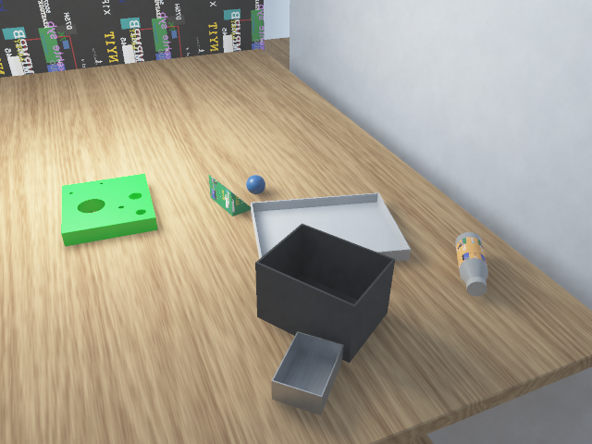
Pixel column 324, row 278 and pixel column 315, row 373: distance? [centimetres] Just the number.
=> 18.0
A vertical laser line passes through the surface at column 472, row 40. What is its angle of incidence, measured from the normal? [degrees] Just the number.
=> 90
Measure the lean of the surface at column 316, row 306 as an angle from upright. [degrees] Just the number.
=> 0
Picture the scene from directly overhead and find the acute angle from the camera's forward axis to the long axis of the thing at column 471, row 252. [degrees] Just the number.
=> 8
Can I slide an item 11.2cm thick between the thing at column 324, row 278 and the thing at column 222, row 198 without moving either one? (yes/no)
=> Yes.
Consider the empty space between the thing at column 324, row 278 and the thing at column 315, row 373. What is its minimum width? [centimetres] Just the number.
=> 0.5
